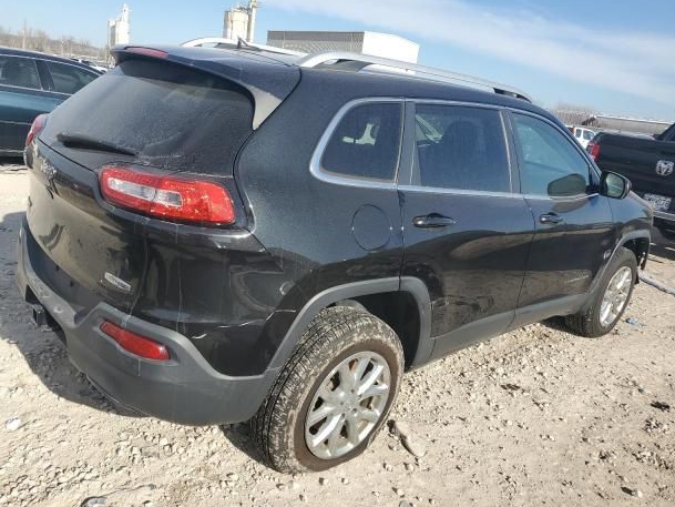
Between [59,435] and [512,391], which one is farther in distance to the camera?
[512,391]

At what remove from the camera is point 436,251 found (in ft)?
8.90

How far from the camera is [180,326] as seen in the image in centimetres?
206

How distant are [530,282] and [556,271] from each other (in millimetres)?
331

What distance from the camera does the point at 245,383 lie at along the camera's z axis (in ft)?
7.31

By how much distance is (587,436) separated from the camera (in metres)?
3.28

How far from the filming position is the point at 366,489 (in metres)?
2.61

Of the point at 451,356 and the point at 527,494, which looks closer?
the point at 527,494

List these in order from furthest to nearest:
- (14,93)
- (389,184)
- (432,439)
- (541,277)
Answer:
(14,93), (541,277), (432,439), (389,184)

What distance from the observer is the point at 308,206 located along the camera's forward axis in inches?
88.0

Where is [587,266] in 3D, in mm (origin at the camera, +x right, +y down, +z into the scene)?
(1753, 93, 4025)

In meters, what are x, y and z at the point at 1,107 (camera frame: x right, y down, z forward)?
(-4.18, -1.82, 7.15)

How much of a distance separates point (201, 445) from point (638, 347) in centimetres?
363

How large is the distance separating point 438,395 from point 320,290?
152 centimetres

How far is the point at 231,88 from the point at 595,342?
3.71 m

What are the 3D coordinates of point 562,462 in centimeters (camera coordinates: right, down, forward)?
(118, 109, 301)

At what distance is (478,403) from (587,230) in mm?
1412

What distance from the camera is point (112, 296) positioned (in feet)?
7.12

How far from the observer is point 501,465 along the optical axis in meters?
2.92

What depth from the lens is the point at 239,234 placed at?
2.05 meters

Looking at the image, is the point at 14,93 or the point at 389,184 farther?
the point at 14,93

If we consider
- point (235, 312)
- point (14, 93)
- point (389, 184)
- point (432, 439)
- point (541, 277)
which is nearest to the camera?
point (235, 312)

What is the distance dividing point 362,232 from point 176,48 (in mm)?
1221
